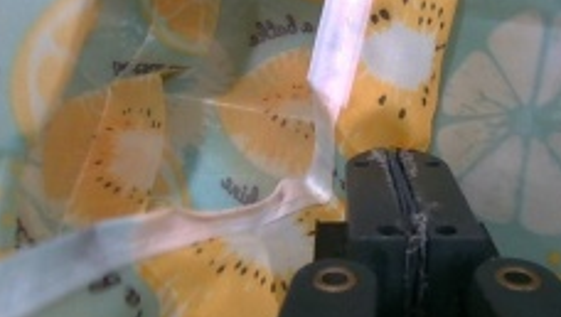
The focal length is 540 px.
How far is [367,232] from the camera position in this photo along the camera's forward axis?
0.252ft

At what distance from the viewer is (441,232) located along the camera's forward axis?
0.251ft

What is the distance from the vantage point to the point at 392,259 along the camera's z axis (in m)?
0.07

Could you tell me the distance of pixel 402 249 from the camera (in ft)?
0.24

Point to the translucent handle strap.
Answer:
(350,8)

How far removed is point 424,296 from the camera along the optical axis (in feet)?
0.25

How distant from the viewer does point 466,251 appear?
7.3 cm
